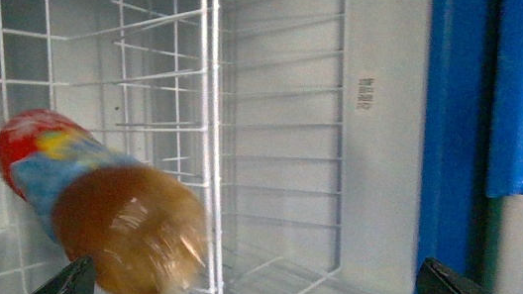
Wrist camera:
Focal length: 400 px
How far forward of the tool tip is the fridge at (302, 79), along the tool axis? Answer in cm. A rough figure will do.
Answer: 39 cm
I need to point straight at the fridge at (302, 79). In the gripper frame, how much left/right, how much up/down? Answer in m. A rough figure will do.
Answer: Right 0.09 m, down 0.06 m
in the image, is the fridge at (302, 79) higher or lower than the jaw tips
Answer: Higher
